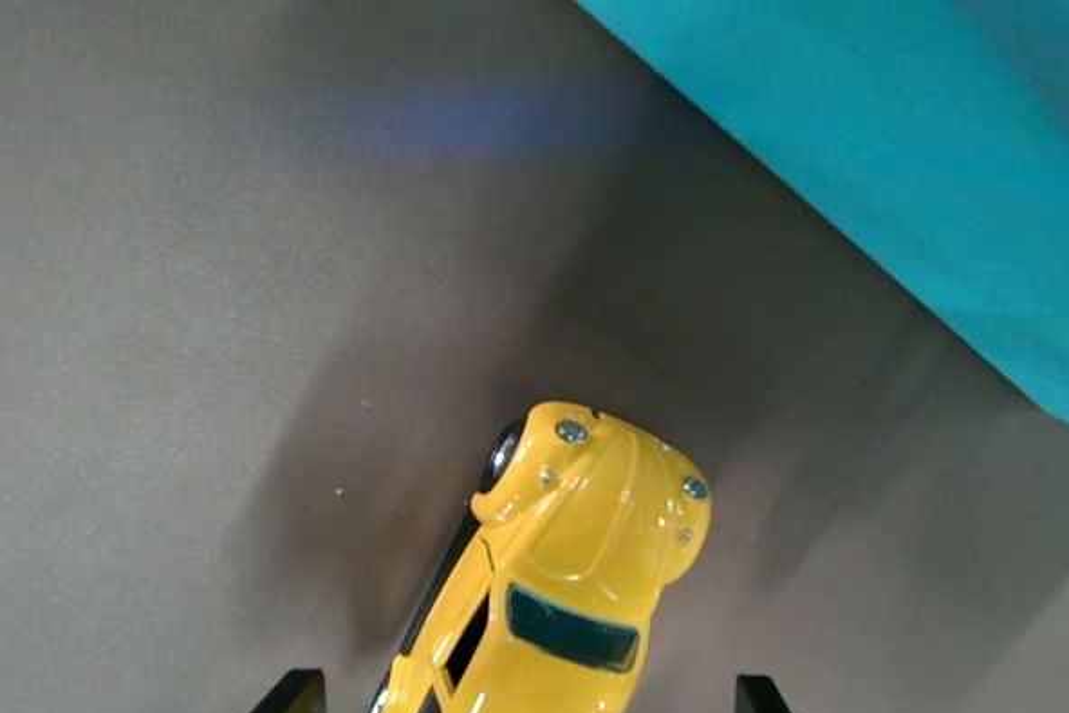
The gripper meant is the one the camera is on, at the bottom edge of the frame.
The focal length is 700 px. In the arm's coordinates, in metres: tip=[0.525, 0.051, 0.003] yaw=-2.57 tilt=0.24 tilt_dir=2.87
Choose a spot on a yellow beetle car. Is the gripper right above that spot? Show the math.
Yellow beetle car: pixel (499, 703)
Going straight down, the gripper lands at: (536, 690)
Gap right in the image: about -0.009 m
Gap up in the image: about 0.015 m
Image right, in the arm's axes = (cos(yaw), sin(yaw)) = (cos(-2.57), sin(-2.57)) = (-0.841, -0.541)
Image up, in the arm's axes = (-sin(yaw), cos(yaw)) = (0.541, -0.841)
Move = gap right * image right + gap up * image up = -0.009 * (-0.841, -0.541) + 0.015 * (0.541, -0.841) = (0.016, -0.008) m
New position = tip + move = (0.525, 0.051) + (0.016, -0.008) = (0.541, 0.043) m
Length of the move = sqrt(0.016^2 + (-0.008)^2) = 0.018 m
Lined up (within 0.02 m)? 0.018 < 0.02, so yes
